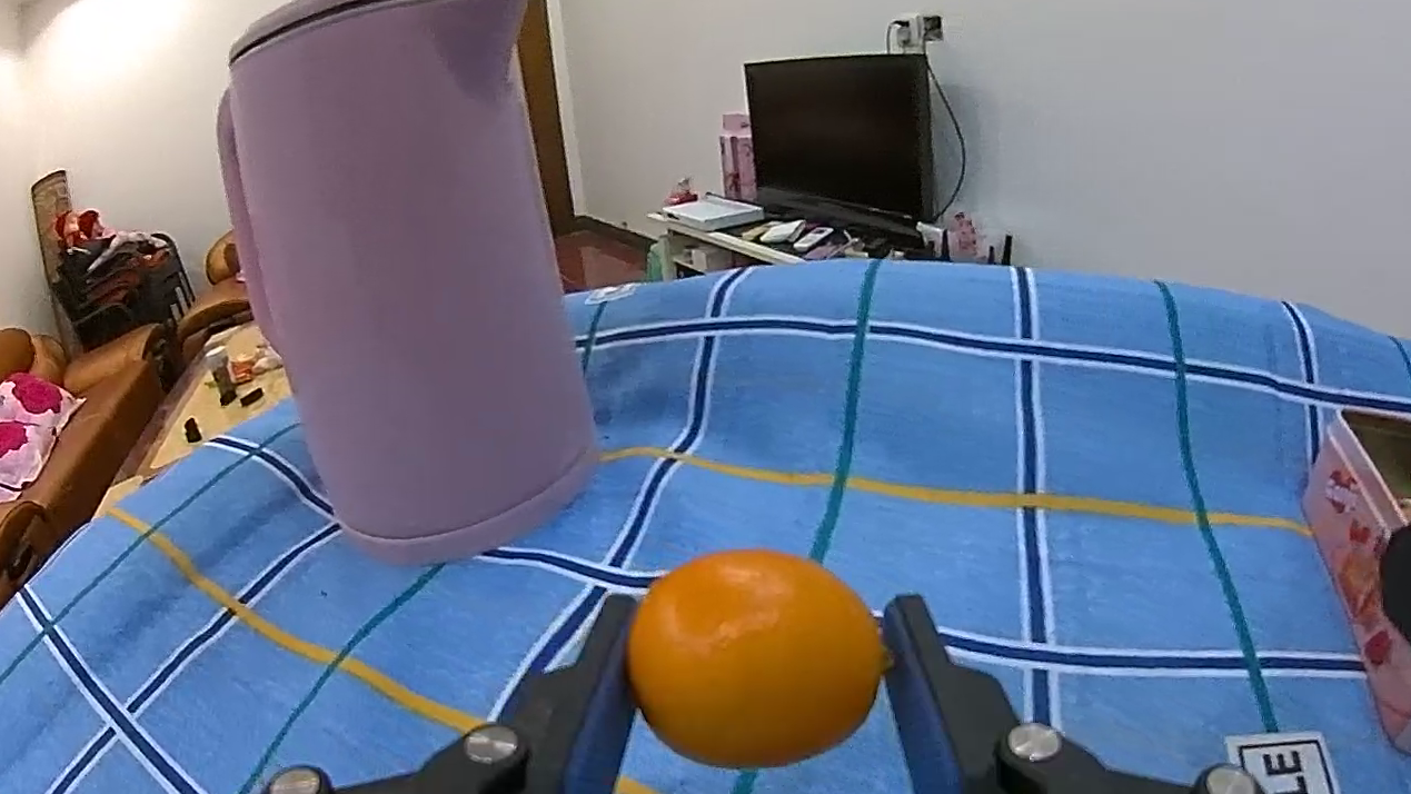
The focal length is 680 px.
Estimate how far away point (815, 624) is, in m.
0.10
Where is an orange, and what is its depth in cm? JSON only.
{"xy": [753, 653], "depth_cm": 9.1}
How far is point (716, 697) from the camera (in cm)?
8.9
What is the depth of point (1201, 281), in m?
1.16
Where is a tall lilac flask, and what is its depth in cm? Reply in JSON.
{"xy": [376, 141], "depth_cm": 18.6}
